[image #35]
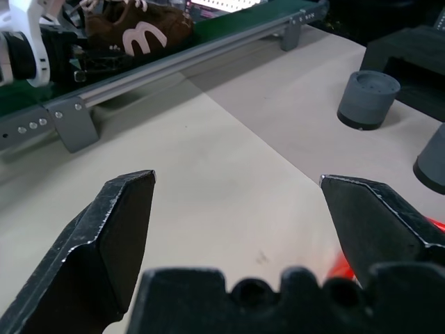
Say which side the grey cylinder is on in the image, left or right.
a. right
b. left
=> a.
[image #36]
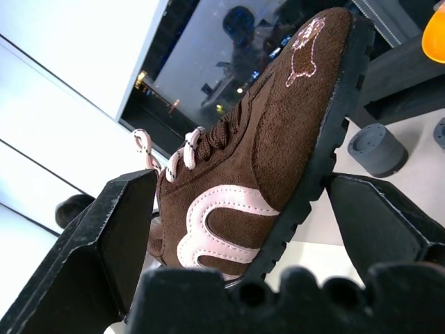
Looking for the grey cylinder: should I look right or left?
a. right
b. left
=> a.
